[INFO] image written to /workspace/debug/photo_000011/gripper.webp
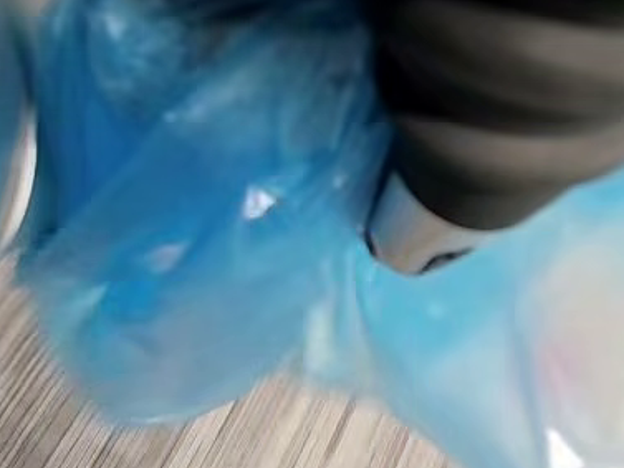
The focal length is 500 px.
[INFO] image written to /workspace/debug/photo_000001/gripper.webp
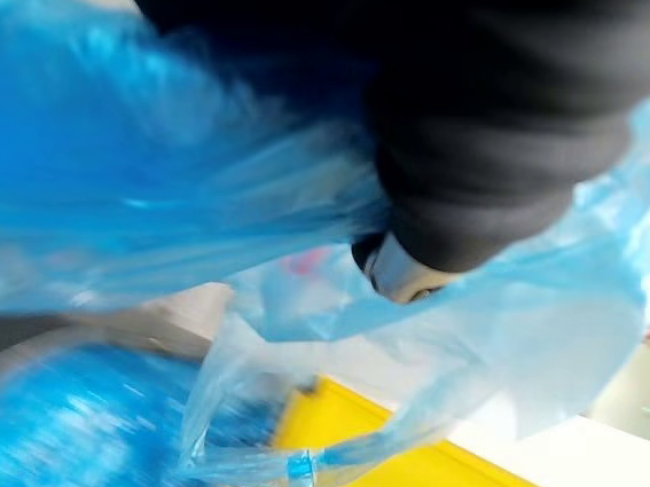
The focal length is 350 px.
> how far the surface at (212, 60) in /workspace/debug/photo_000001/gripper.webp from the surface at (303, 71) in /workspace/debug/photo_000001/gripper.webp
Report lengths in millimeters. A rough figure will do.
About 20 mm.
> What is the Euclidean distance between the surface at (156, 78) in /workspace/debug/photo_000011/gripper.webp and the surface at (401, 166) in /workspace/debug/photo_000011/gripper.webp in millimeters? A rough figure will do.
About 37 mm.
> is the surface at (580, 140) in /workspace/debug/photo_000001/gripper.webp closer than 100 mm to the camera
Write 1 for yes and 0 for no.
1
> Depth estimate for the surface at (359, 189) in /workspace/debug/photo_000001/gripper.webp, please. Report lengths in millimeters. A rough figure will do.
About 94 mm.
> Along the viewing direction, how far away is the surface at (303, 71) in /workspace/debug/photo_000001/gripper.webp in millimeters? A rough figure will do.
About 75 mm.
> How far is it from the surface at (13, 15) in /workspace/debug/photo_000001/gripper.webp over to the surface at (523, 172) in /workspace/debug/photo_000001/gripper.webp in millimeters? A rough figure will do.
About 116 mm.
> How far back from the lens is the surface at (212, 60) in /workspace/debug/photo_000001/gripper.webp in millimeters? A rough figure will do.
About 79 mm.
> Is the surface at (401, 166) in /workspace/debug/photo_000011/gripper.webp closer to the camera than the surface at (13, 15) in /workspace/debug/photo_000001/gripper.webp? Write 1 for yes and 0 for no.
1
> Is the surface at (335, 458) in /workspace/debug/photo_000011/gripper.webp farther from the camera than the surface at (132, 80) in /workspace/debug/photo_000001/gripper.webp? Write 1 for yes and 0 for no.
1
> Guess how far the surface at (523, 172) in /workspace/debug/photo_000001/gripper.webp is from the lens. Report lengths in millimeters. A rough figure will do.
About 56 mm.
